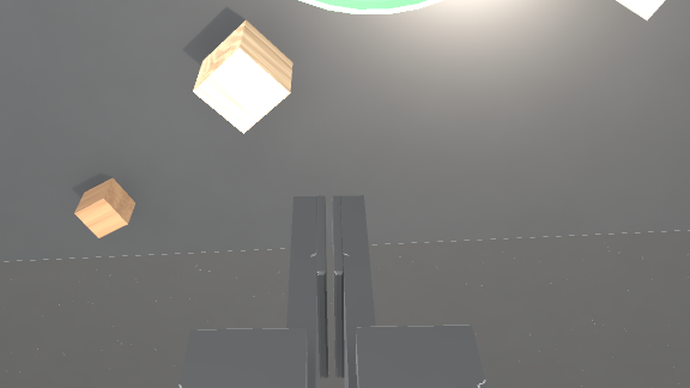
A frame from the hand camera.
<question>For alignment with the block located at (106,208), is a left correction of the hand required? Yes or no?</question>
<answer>yes</answer>
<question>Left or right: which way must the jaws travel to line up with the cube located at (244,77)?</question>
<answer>left</answer>
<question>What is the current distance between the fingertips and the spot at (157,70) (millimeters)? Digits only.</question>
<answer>354</answer>
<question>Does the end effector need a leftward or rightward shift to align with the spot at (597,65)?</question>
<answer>right</answer>
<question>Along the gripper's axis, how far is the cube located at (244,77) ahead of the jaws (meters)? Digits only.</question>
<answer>0.274</answer>
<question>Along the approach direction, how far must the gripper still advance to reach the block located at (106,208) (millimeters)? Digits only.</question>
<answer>290</answer>
